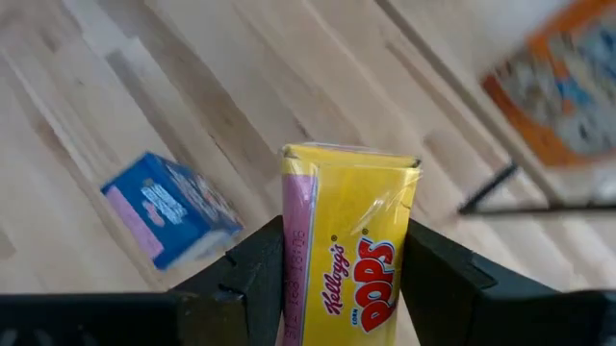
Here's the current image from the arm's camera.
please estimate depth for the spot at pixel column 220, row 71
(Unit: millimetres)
It's 352 mm away.
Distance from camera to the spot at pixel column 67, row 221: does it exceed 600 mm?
no
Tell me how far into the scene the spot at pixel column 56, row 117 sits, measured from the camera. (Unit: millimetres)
Depth: 340 mm.
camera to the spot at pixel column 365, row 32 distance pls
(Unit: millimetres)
Somewhere near 362 mm.
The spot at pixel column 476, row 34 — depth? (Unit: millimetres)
Roughly 364 mm.
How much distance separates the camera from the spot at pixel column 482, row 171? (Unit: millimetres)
340 mm, roughly.
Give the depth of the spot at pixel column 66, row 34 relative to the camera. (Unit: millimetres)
356 mm.
